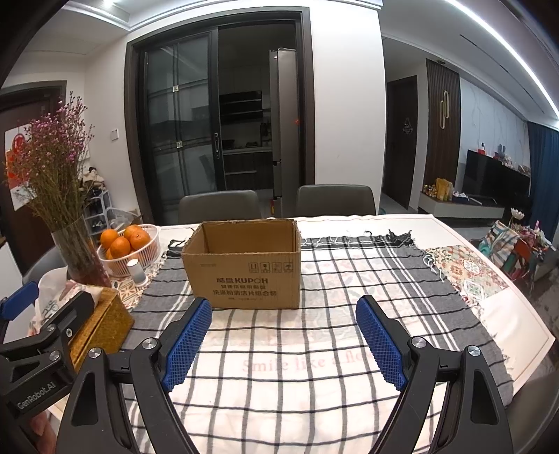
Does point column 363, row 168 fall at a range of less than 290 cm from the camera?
yep
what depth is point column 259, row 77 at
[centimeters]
282.7 cm
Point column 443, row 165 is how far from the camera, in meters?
2.251 m
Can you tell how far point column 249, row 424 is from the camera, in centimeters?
23.4 cm
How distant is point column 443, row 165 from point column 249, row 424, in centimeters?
332.6 cm
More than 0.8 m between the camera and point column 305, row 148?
yep
